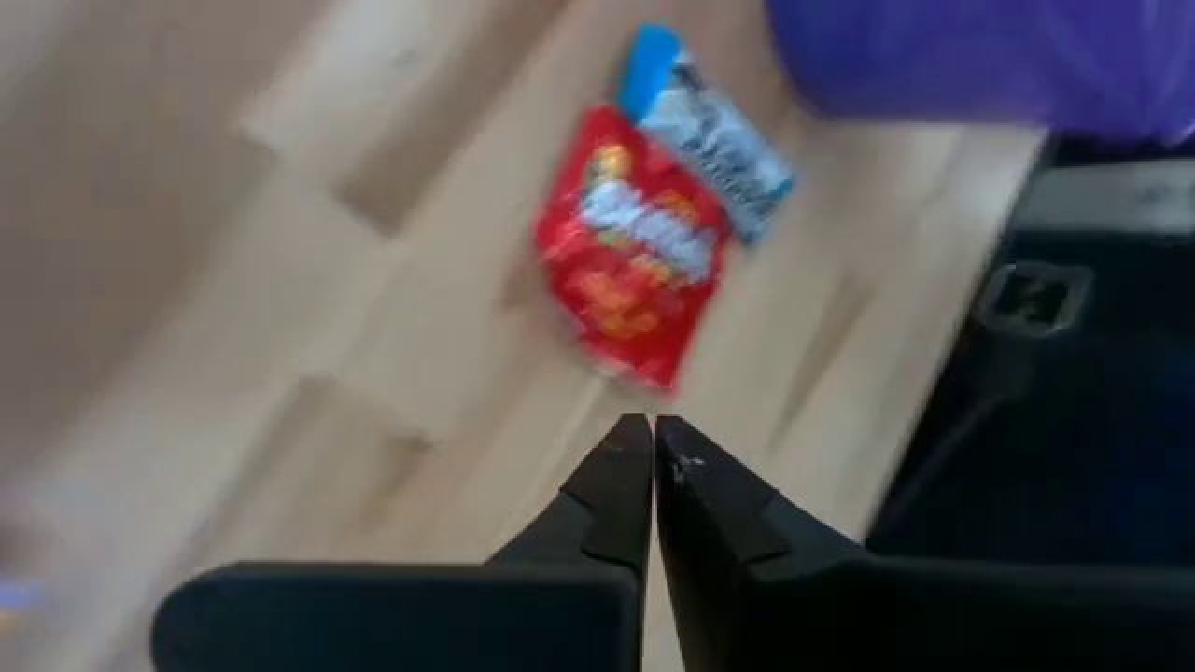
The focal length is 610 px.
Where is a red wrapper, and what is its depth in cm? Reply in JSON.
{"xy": [632, 232], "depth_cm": 19.7}
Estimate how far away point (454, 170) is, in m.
0.168
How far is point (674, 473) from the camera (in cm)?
8.4
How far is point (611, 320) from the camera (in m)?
0.201
